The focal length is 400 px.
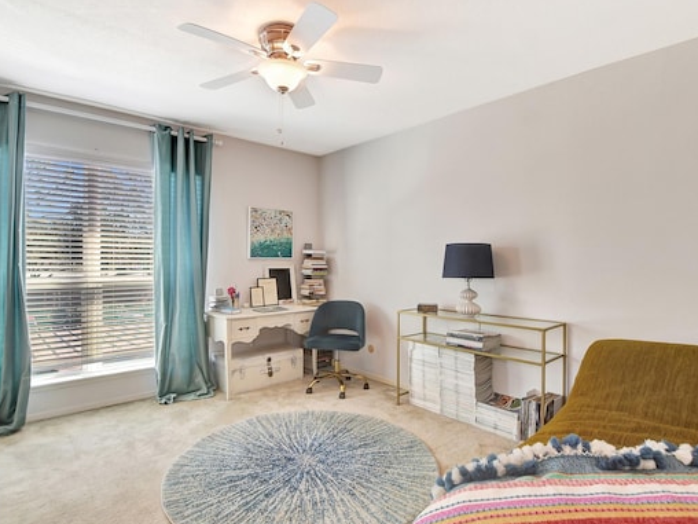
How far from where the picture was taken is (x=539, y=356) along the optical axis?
285 centimetres

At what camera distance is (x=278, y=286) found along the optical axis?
4479 millimetres

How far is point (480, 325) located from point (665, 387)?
1373 mm

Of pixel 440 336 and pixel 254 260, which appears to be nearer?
pixel 440 336

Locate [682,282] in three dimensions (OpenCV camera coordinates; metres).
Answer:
(1.89, 0.12, 2.24)

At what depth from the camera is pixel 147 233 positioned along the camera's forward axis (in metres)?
3.75

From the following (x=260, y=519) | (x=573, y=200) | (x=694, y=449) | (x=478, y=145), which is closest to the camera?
(x=694, y=449)

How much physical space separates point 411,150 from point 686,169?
6.84 feet

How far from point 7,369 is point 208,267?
1666 mm

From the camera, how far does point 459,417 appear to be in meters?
3.09

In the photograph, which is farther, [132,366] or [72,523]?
[132,366]

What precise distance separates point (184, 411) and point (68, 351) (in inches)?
42.5

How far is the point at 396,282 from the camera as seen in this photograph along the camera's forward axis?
3959 mm

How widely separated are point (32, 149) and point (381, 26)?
9.35ft

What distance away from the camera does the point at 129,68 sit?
2616 millimetres

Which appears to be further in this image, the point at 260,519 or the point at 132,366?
the point at 132,366

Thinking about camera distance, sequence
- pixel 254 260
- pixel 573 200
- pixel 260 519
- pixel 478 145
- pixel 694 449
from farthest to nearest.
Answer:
pixel 254 260 → pixel 478 145 → pixel 573 200 → pixel 260 519 → pixel 694 449

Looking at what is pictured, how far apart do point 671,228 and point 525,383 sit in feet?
4.57

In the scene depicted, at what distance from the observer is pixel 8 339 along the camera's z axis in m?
2.94

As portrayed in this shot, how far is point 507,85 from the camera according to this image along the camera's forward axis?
9.28 feet

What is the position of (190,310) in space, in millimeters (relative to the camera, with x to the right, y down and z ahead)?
(-1458, 440, 3767)

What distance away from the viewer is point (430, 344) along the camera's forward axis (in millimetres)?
3272

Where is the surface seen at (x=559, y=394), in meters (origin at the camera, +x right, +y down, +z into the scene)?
(1.46, 0.91, 2.76)
